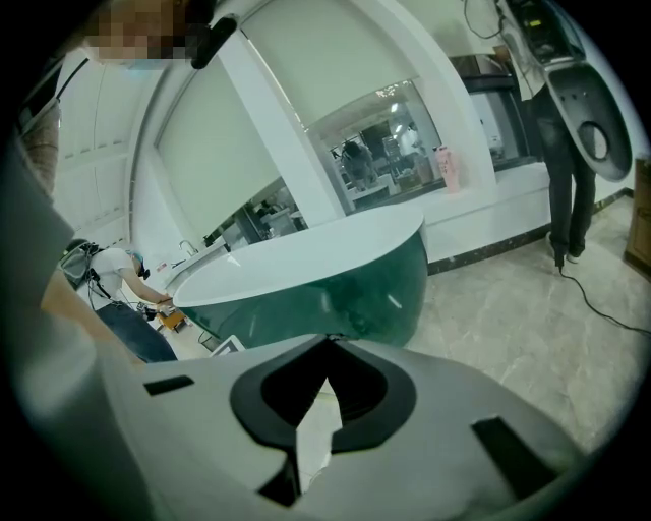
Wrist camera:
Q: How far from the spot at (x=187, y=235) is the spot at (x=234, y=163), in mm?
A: The 3D distance between the spot at (x=234, y=163) and the spot at (x=187, y=235) comes to 1170 mm.
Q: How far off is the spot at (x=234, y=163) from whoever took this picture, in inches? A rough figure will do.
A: The estimated depth of the spot at (x=234, y=163) from the camera is 39 in.
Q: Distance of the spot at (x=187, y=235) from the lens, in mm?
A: The spot at (x=187, y=235) lies at roughly 1480 mm from the camera.
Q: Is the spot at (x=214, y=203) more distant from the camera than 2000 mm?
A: no
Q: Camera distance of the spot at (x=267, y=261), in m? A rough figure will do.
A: From the viewpoint of this photo, the spot at (x=267, y=261) is 1.02 m away.
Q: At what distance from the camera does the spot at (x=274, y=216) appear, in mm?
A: From the viewpoint of this photo, the spot at (x=274, y=216) is 1443 mm away.
